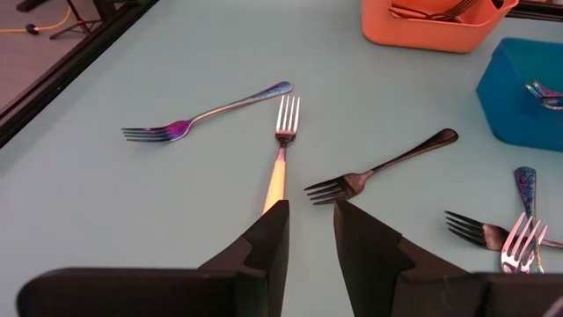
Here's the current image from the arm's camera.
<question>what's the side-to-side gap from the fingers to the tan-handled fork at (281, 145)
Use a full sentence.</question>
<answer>Seen from the wrist camera, the tan-handled fork at (281, 145) is offset from the fingertips by 13 mm to the left.</answer>
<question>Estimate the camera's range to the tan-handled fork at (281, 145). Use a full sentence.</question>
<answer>In this image, the depth of the tan-handled fork at (281, 145) is roughly 309 mm.</answer>
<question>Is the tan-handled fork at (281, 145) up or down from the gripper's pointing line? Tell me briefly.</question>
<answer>Move down.</answer>
